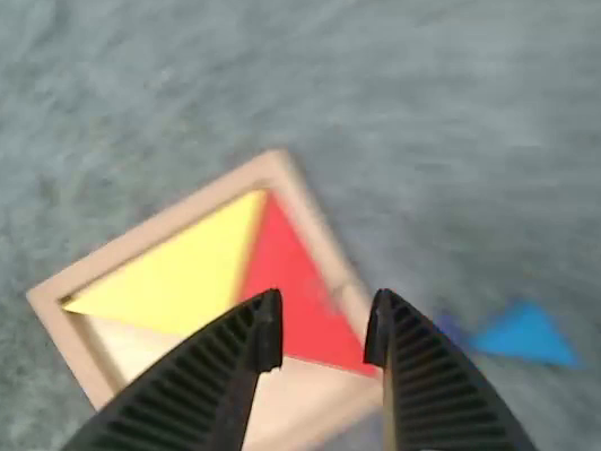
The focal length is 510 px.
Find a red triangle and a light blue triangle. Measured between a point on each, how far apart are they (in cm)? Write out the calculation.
Red triangle: pixel (320, 335), depth ~ 22.4 cm
Light blue triangle: pixel (525, 332), depth ~ 22.8 cm
Difference across the image ~ 9.2 cm
Depth difference = 22.8 - 22.4 = 0.4 cm
Total distance = sqrt(difference across the image**2 + depth difference**2) = sqrt(9.2**2 + 0.4**2) = 9.2 cm
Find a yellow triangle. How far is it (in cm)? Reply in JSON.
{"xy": [184, 282], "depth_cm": 22.6}
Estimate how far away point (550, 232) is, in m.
0.237
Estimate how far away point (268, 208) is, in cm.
22.5
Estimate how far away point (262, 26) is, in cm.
22.9
